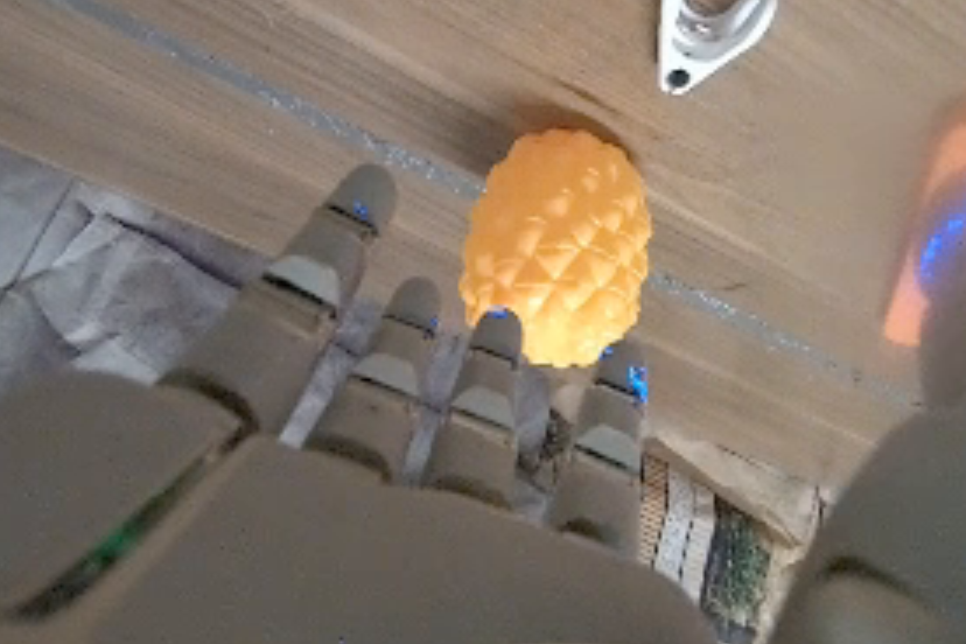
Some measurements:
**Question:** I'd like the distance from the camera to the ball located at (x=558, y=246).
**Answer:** 31.4 centimeters.

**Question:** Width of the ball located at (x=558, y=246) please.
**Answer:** 7.6 centimeters.

